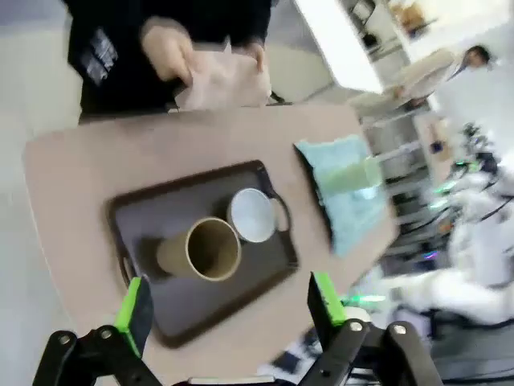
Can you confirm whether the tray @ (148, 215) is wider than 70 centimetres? Nope.
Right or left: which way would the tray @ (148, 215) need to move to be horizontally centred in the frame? Right.
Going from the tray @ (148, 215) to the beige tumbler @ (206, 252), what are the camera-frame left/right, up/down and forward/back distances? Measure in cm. 11.2 centimetres to the right, 6.1 centimetres down and 3.3 centimetres back.
